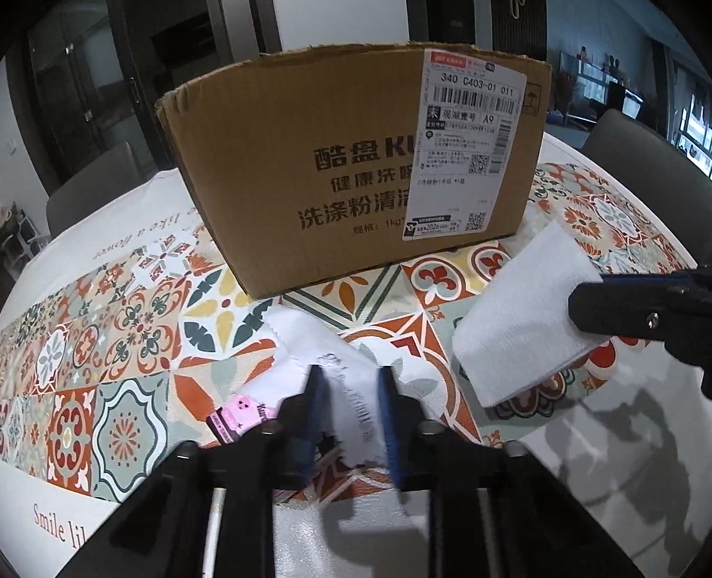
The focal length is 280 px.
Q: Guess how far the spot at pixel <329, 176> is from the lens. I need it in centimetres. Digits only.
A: 14.3
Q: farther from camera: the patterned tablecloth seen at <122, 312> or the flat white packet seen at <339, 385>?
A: patterned tablecloth
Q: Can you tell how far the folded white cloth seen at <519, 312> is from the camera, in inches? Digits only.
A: 4.2
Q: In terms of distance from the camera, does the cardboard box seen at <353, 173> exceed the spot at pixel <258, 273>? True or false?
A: False
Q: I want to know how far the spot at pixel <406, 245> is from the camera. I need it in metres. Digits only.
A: 0.198
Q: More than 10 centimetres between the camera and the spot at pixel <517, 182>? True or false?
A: True
